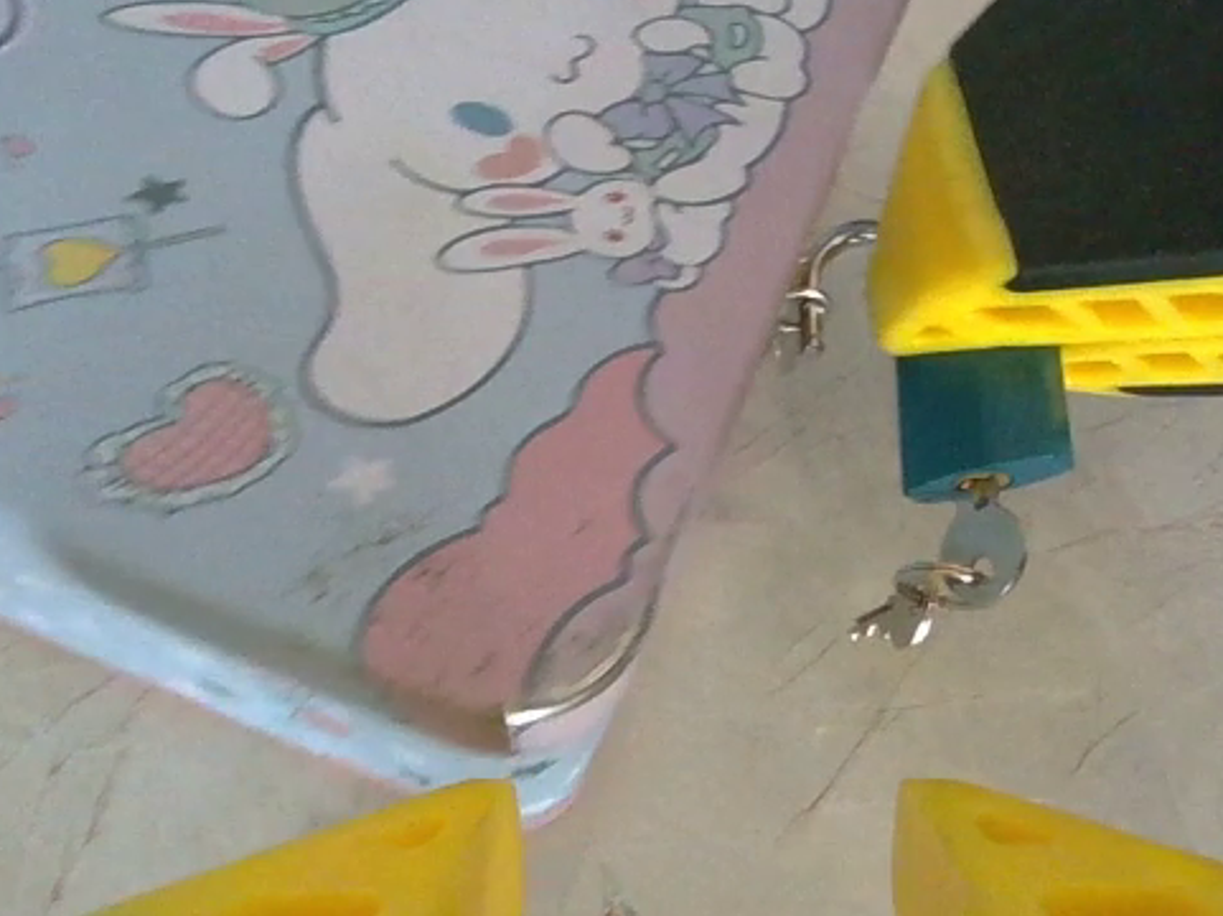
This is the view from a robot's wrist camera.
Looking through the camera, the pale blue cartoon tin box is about 12.1 cm away.
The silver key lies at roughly 14.0 cm from the camera.
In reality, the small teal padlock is 2.3 cm wide.
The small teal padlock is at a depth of 13.9 cm.
